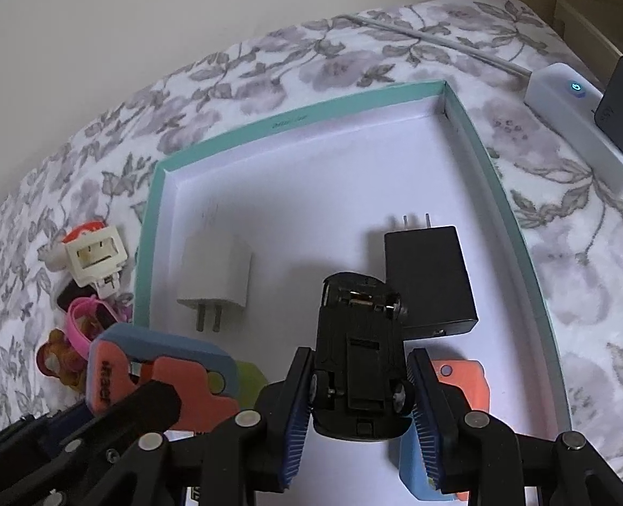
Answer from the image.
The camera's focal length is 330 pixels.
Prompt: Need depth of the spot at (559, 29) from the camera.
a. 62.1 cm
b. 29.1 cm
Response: b.

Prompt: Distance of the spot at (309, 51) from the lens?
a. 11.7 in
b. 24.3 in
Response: a.

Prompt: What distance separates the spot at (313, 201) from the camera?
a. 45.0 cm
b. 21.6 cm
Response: b.

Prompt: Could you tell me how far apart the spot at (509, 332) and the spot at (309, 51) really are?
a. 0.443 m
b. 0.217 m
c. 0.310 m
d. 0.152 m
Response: c.

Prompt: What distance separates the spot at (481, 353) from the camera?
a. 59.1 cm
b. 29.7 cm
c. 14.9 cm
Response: c.

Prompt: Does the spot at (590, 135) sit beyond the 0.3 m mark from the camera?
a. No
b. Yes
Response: a.

